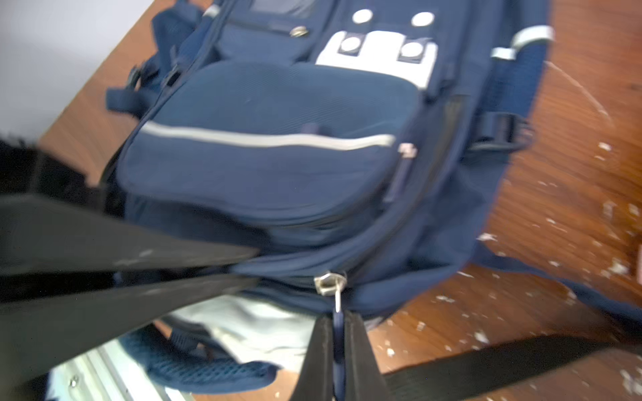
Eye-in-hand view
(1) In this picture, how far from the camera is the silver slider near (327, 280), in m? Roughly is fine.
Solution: approximately 0.11m
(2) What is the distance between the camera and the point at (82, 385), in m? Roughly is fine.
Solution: approximately 0.25m
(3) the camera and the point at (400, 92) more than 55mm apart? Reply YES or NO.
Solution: YES
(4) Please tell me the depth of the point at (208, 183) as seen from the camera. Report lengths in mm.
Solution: approximately 121mm
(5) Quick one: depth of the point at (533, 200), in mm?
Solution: approximately 201mm
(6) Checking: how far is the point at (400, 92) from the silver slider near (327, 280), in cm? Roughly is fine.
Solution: approximately 11cm
